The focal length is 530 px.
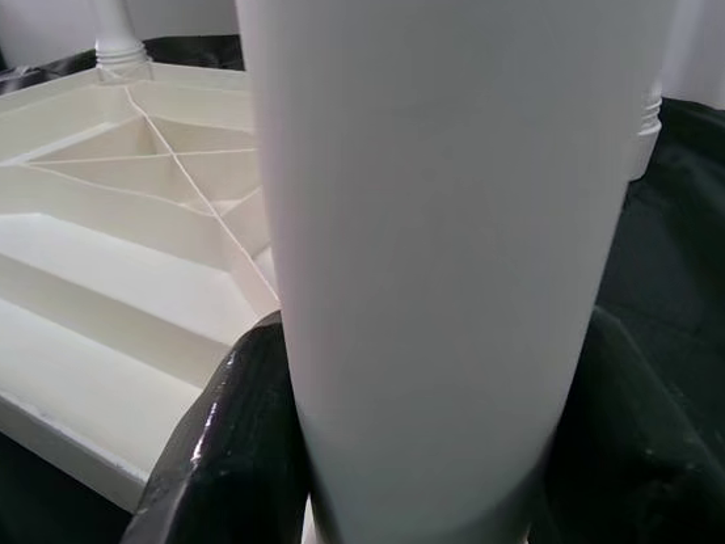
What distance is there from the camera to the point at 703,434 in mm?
56

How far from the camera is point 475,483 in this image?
60 mm

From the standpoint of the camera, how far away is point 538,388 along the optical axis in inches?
2.23

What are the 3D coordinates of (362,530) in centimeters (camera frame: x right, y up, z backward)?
(0.0, -3.2, -6.6)

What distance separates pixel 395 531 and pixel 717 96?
0.53 metres

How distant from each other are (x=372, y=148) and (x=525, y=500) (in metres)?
0.05

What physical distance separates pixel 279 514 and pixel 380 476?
0.01 meters

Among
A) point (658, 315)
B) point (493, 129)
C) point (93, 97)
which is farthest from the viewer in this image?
point (93, 97)

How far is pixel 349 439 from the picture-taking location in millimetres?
59

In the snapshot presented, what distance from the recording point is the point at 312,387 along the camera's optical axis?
60mm

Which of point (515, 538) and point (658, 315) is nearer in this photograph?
point (515, 538)

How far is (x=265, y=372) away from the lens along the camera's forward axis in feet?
0.21

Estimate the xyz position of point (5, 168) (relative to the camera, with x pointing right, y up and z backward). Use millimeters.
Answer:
(-201, 58, -303)

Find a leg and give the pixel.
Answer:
(113, 17)

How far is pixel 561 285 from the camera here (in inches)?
2.08

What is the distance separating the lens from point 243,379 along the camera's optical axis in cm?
6.3

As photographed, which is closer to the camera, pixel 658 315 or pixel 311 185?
pixel 311 185

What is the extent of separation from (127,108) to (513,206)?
43.9cm
